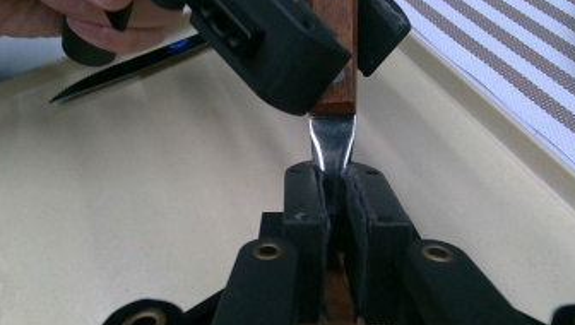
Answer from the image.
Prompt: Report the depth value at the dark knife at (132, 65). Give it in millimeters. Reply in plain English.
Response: 241 millimetres, roughly.

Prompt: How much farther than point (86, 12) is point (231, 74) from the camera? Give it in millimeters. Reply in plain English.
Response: It's 77 millimetres deeper.

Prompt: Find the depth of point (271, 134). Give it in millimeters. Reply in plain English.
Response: Roughly 208 millimetres from the viewpoint.

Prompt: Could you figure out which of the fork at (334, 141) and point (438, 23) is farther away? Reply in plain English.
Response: Point (438, 23) is more distant.

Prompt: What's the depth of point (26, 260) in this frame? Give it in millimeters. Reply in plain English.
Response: Estimated at 181 millimetres.

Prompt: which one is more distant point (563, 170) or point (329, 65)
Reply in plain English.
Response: It would be point (563, 170).

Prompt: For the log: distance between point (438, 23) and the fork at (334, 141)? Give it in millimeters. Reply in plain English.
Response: Around 198 millimetres, point to point.

